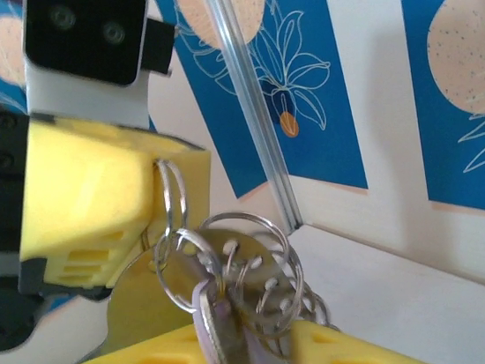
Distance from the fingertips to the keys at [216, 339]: 25 mm.
